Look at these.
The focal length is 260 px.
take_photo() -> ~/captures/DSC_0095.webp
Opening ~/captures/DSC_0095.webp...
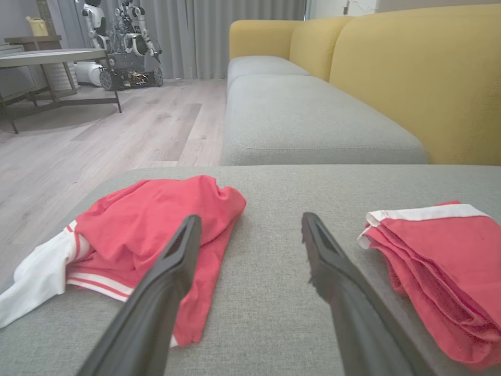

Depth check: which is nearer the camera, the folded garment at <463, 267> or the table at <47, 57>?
The folded garment.

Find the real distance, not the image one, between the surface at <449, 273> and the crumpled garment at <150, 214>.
27.4 centimetres.

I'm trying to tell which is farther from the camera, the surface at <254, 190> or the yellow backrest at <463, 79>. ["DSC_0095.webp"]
The yellow backrest at <463, 79>.

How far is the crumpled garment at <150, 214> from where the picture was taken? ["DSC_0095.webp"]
26.0 centimetres.

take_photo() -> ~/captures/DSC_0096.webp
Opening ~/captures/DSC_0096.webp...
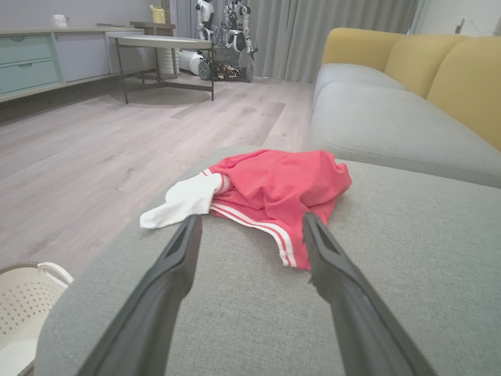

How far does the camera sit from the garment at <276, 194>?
30.0 centimetres.

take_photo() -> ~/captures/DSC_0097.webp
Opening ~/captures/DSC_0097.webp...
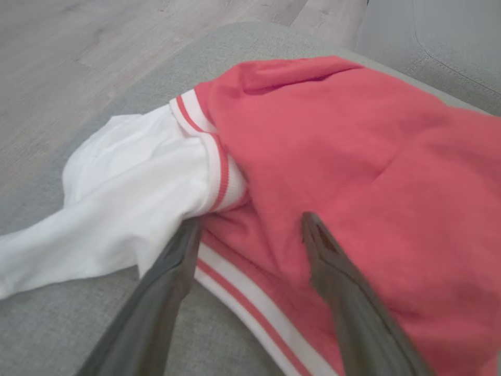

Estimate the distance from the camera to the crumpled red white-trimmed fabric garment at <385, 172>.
10.2 centimetres.

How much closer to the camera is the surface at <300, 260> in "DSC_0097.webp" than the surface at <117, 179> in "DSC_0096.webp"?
98.9 centimetres.

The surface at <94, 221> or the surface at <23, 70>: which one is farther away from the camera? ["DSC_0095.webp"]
The surface at <23, 70>.

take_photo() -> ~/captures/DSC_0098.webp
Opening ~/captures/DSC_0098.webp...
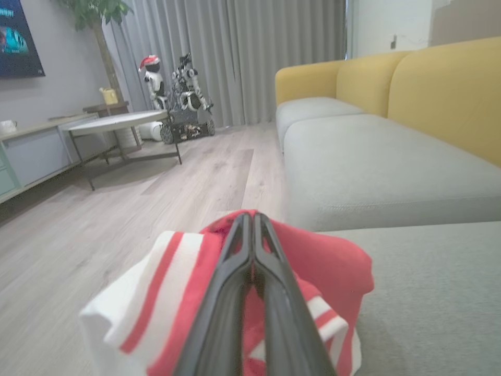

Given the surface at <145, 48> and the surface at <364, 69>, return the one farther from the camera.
The surface at <145, 48>.

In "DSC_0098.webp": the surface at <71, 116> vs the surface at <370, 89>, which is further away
The surface at <71, 116>.

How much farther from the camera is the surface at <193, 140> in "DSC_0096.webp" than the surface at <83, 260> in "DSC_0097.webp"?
140.3 centimetres.

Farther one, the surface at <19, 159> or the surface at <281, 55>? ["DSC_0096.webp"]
The surface at <281, 55>.

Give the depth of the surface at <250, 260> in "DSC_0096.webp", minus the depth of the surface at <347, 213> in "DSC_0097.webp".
17.0 centimetres.

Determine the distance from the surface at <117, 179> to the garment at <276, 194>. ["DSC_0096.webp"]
98.6 centimetres.

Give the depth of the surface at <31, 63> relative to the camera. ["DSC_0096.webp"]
156.5 centimetres.

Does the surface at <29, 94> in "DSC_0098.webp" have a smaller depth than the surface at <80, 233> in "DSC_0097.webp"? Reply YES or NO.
NO.

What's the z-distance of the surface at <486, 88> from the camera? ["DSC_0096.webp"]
94.3 centimetres.

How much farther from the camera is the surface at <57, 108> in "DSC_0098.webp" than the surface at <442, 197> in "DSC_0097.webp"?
232.7 centimetres.

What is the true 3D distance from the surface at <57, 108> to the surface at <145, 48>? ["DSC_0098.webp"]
162.2 centimetres.

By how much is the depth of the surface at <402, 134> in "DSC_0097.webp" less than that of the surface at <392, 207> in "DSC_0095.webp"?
23.4 centimetres.

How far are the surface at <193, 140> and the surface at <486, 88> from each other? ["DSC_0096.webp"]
135.6 centimetres.

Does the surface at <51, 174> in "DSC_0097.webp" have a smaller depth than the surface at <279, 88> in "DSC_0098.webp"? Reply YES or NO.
YES.

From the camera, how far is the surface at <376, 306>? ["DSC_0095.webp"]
6.2 centimetres.

